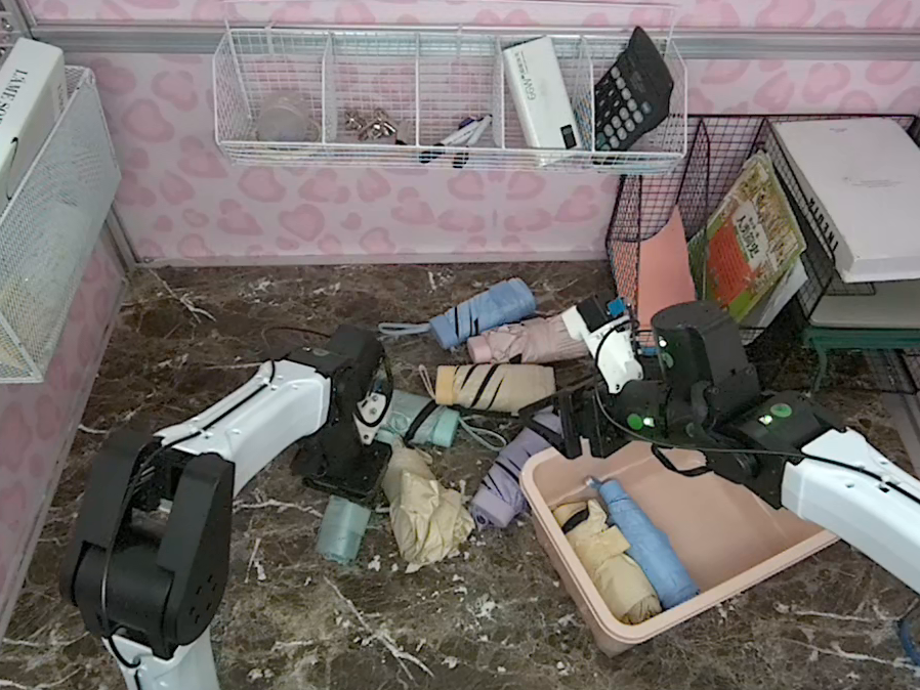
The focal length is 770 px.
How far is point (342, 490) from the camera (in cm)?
83.9
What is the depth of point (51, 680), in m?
0.833
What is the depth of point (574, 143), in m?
0.950
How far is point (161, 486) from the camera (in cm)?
54.3
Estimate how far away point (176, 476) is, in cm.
53.6
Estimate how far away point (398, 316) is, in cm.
116.2
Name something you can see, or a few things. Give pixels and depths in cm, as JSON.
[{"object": "black wire desk organizer", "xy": [870, 235], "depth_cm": 91.5}, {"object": "green red book", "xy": [753, 240], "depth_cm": 103.1}, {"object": "black calculator", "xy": [630, 97], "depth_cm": 93.5}, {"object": "small white box", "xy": [539, 80], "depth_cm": 92.9}, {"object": "white paper stack", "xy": [885, 210], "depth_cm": 95.0}]
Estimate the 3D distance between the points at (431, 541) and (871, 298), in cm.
59.6
